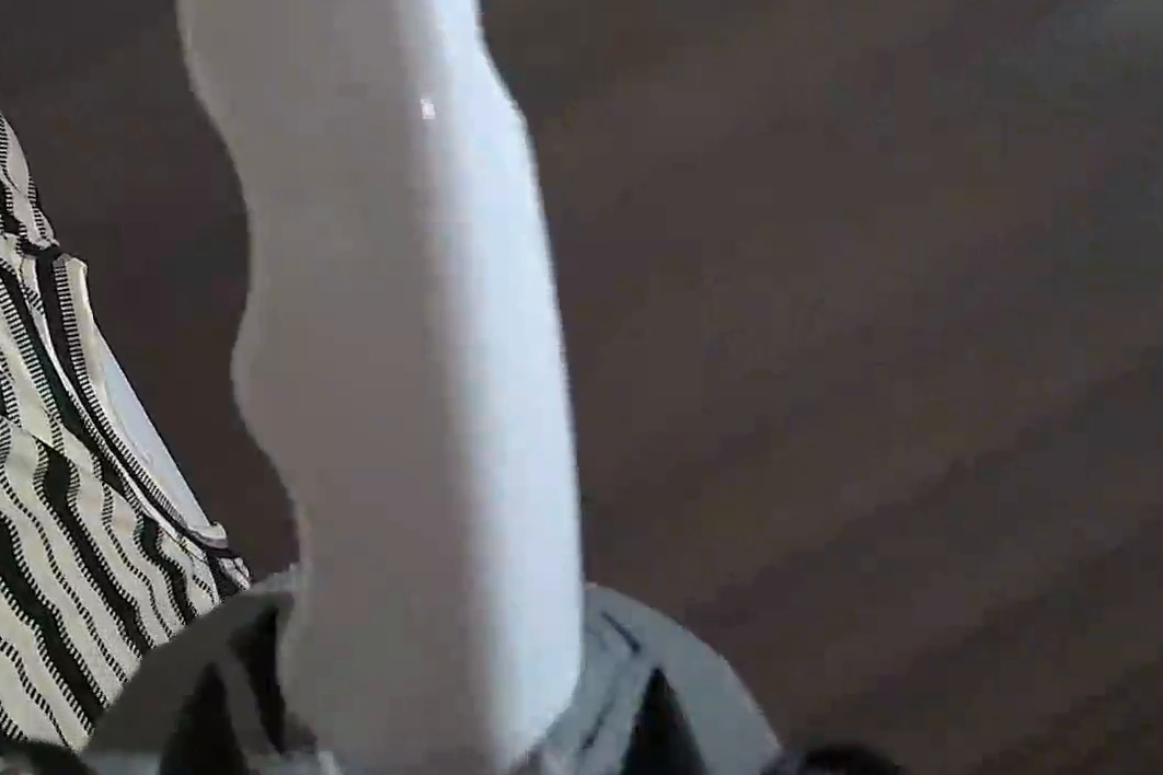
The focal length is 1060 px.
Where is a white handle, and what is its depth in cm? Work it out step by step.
Position in the image: (401, 383)
Edge pixels: (242, 321), (551, 275)
Apparent size = sqrt((551 - 242)^2 + (321 - 275)^2) = 312 px
Real size ≈ 2.5 cm
Distance from the camera = focal length * real size / apparent size = 1060 * 2.5 / 312 = 8.5 cm
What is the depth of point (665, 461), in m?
1.16
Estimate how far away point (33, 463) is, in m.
0.35
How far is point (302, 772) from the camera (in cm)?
8.5
